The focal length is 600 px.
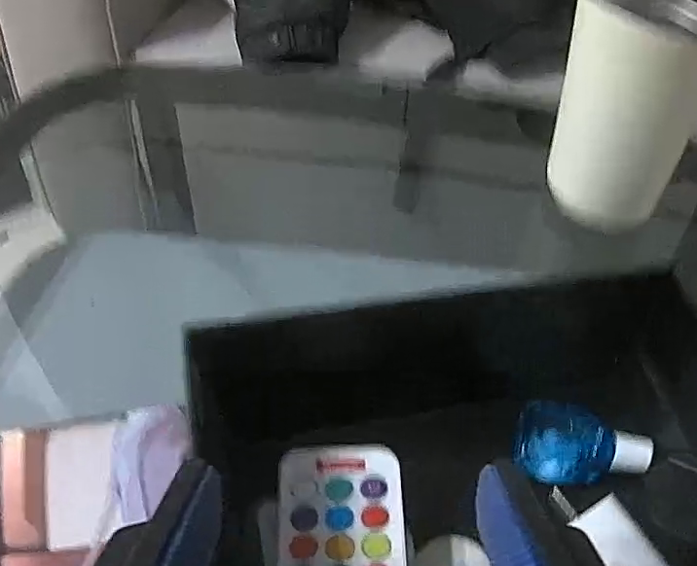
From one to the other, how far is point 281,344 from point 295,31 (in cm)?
52.8

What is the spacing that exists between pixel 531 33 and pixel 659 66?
1.500 ft

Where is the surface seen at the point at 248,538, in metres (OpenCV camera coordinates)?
(-0.032, 0.080, 0.174)

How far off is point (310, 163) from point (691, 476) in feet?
1.004

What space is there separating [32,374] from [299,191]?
0.615 feet

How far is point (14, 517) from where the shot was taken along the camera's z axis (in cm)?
19.2

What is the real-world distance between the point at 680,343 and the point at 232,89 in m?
0.367

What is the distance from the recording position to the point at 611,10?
239 millimetres

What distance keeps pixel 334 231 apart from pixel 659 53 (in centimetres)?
19.4

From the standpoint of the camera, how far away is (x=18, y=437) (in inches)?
8.51

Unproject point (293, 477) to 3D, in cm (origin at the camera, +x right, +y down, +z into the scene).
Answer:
(-1.8, 6.2, 18.4)

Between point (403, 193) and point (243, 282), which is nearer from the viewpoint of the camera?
point (243, 282)

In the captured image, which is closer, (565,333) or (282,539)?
(282,539)

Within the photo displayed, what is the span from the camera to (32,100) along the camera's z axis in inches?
16.70

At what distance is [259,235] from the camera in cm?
32.4

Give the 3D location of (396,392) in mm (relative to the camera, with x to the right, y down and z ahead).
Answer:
(17, 38, 206)

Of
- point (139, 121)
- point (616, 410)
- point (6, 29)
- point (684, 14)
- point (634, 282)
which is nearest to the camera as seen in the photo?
point (634, 282)

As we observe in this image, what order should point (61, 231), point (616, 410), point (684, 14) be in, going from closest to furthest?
point (616, 410)
point (684, 14)
point (61, 231)

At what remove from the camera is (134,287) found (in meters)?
0.288

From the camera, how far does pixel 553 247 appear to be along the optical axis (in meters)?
0.316

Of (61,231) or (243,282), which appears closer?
(243,282)

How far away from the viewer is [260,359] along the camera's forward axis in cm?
17.8

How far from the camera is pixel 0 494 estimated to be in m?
0.198
